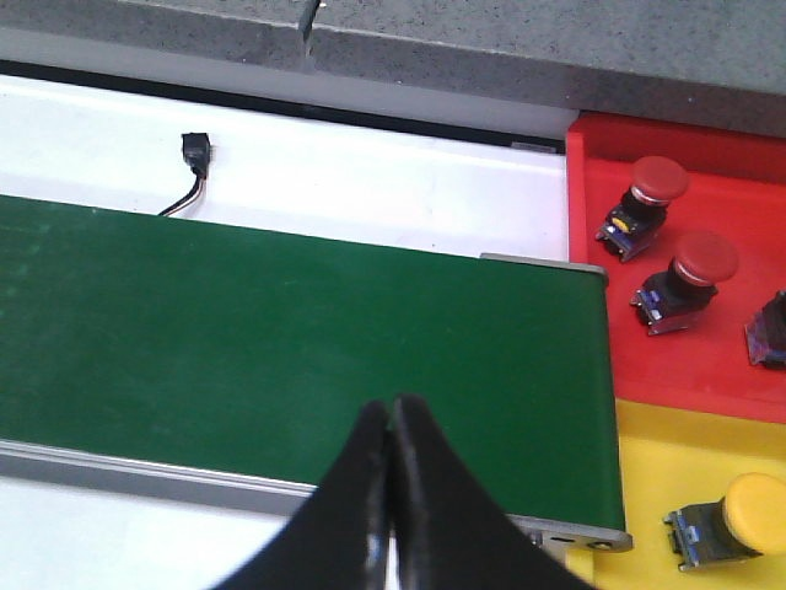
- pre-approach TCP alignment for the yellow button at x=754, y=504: Right: 17 centimeters and down: 13 centimeters.
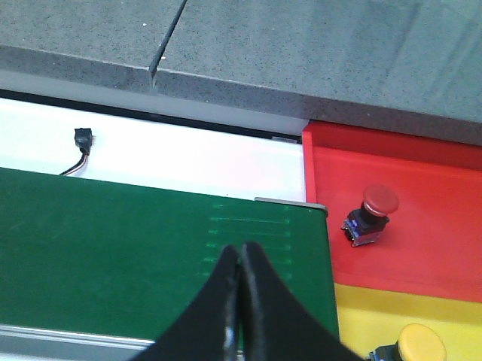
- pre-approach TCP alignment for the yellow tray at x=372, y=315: Right: 13 centimeters and down: 21 centimeters.
